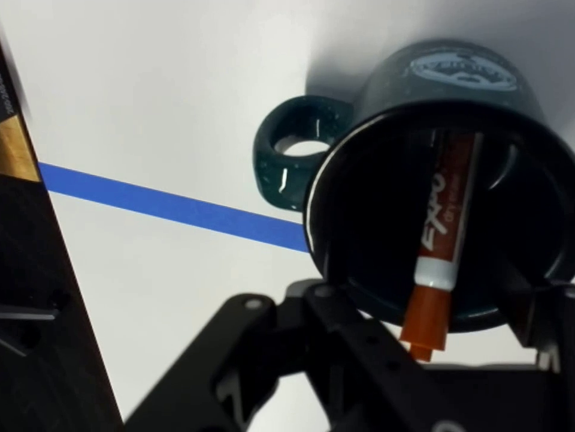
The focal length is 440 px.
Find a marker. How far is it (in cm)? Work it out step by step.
Location: (448, 209)
Edges: (420, 241), (460, 249)
Apparent span = sqrt((460 - 420)^2 + (249 - 241)^2) = 41 px
Physical span: about 1.6 cm
Distance from the camera = focal length * physical span / apparent span = 440 * 1.6 / 41 = 17.2 cm
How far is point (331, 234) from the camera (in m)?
0.17
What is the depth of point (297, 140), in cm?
22.0
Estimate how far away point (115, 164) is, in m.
0.29
